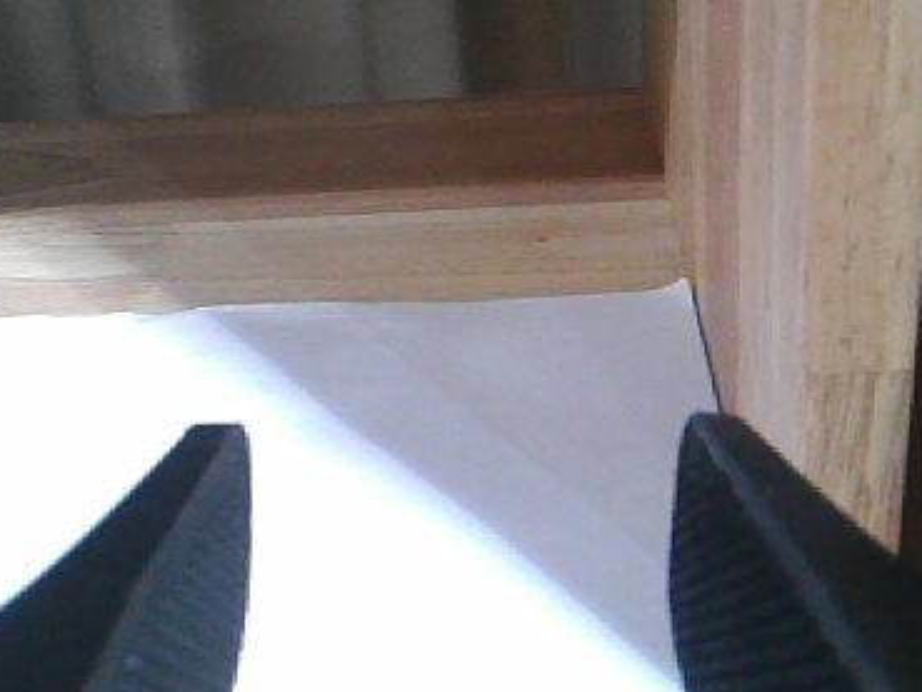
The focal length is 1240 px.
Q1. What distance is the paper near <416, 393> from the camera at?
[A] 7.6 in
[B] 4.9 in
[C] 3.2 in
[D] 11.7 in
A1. D

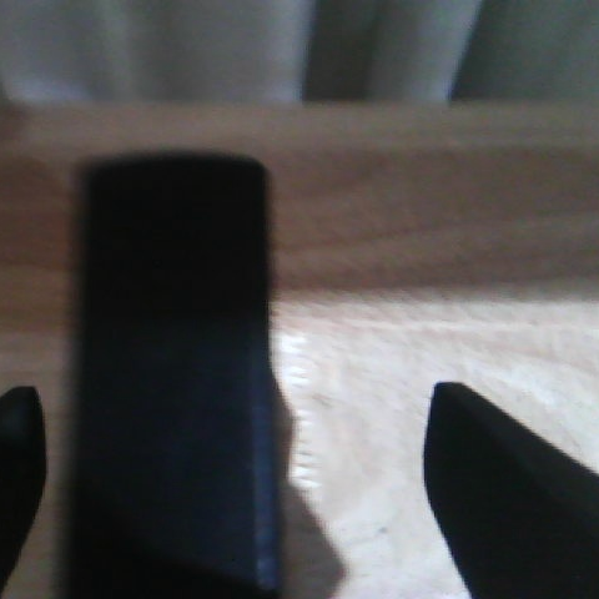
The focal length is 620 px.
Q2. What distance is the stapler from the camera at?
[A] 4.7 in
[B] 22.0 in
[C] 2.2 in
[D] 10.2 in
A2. A

